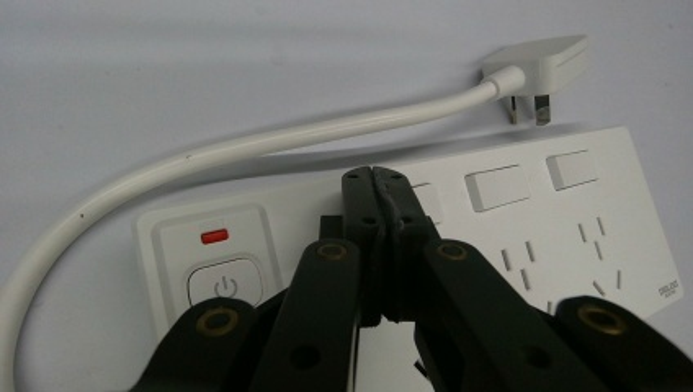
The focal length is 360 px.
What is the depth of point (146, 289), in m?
0.088
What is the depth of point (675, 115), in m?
0.232
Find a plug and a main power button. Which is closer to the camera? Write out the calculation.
Plug: at (549, 59), depth ~ 14.3 cm
Main power button: at (229, 280), depth ~ 9.2 cm
Depths: 9.2 < 14.3
Closer to the camera: main power button
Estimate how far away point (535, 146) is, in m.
0.146
